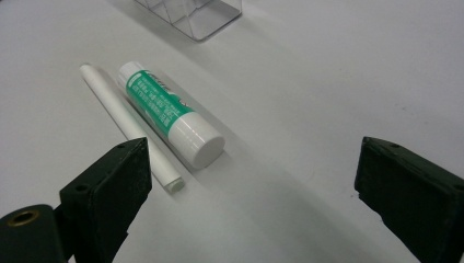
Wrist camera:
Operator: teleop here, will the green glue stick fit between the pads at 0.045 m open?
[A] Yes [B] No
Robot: A
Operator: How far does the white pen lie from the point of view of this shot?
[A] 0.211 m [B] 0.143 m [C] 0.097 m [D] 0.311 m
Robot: B
